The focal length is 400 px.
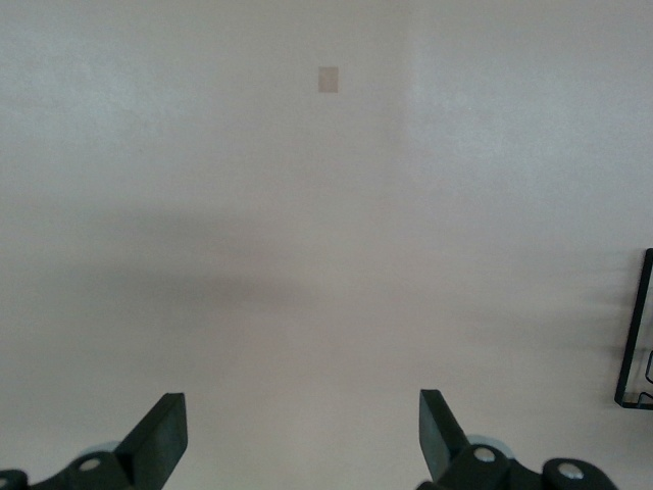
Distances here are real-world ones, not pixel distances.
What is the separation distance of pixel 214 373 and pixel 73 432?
23.9 centimetres

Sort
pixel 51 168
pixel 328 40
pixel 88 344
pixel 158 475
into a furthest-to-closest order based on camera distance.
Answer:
pixel 88 344, pixel 51 168, pixel 328 40, pixel 158 475

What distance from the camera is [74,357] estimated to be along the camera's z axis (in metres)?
0.556

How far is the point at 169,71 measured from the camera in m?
0.475

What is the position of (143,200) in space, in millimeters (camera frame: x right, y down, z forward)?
(-240, -63, 508)

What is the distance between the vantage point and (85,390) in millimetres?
566

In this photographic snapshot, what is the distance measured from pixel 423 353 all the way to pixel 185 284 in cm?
33.9

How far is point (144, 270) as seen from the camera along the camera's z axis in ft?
1.730

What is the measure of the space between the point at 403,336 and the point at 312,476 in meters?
0.260

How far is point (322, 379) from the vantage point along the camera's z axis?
556 mm

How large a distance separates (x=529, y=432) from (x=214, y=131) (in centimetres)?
60.2

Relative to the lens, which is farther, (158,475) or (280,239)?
(280,239)

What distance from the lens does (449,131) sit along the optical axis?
48.4 cm

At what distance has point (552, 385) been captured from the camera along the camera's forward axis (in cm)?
55.2

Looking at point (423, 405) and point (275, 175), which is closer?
point (423, 405)

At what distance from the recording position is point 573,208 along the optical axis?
0.501m

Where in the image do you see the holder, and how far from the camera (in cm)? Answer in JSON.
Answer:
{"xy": [638, 337], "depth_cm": 53.2}

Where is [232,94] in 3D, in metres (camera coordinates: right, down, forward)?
(-0.119, -0.189, 0.479)
